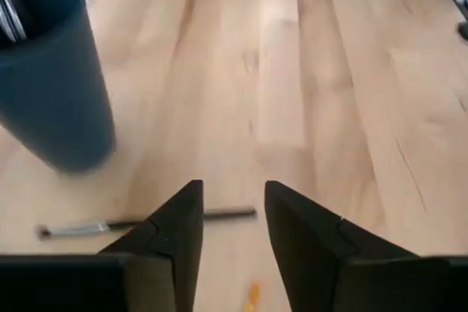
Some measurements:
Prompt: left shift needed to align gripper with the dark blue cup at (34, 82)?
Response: Yep.

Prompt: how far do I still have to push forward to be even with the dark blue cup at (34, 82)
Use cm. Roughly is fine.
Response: 7 cm.

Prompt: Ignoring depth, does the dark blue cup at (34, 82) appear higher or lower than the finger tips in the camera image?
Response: Higher.

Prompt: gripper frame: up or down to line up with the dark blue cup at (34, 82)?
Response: Up.

